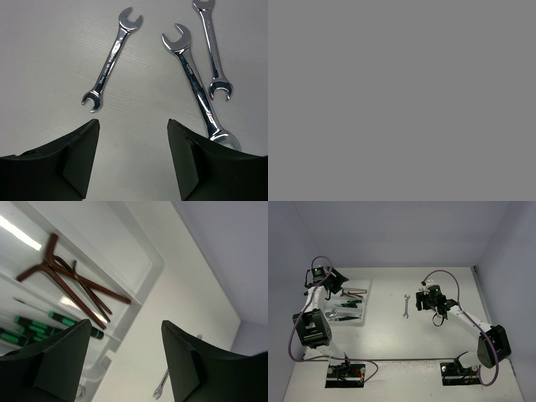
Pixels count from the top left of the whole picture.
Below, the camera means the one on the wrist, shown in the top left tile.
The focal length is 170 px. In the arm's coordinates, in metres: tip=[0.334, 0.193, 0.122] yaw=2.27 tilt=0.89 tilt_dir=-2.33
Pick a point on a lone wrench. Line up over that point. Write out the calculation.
Lone wrench: pixel (112, 56)
Going straight down, the gripper lands at: (143, 115)
Offset right in the image ≈ -0.051 m
Offset up in the image ≈ 0.095 m
Image right, in the arm's axes = (cos(yaw), sin(yaw)) = (cos(2.27), sin(2.27)) = (-0.644, 0.765)
Image up, in the arm's axes = (-sin(yaw), cos(yaw)) = (-0.765, -0.644)
Move = offset right · image right + offset up · image up = -0.051 · (-0.644, 0.765) + 0.095 · (-0.765, -0.644) = (-0.040, -0.100) m
New position = tip + move = (0.334, 0.193) + (-0.040, -0.100) = (0.294, 0.093) m
Length of the move = √((-0.040)² + (-0.100)²) = 0.108 m
Lined up already (within 0.02 m)? 0.108 ≥ 0.02, so no
